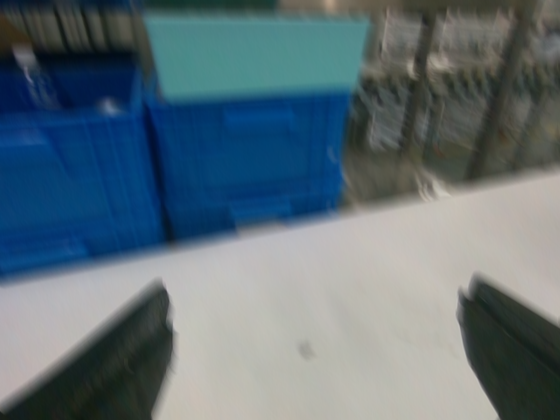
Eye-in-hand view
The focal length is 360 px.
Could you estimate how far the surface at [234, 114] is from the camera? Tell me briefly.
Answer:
The depth of the surface at [234, 114] is 511 millimeters.
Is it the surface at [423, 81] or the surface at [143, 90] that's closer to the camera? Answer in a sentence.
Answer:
Depth-wise, of the surface at [423, 81] and the surface at [143, 90], the nearer is the surface at [143, 90].
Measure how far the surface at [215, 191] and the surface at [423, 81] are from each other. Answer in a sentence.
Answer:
As the crow flies, the surface at [215, 191] to the surface at [423, 81] is 1113 millimeters.
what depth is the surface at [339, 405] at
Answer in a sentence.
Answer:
By my estimate, the surface at [339, 405] is 329 millimeters from the camera.
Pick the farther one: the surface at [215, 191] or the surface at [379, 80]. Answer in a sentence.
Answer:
Of the two, the surface at [215, 191] and the surface at [379, 80], the farther is the surface at [379, 80].
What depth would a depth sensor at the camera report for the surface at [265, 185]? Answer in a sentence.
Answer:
In camera coordinates, the surface at [265, 185] has a depth of 602 millimeters.
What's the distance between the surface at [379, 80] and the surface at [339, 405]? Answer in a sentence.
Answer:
The direct distance between the surface at [379, 80] and the surface at [339, 405] works out to 1445 millimeters.
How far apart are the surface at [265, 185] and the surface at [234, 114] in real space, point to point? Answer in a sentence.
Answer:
From the surface at [265, 185] to the surface at [234, 114] it is 138 millimeters.
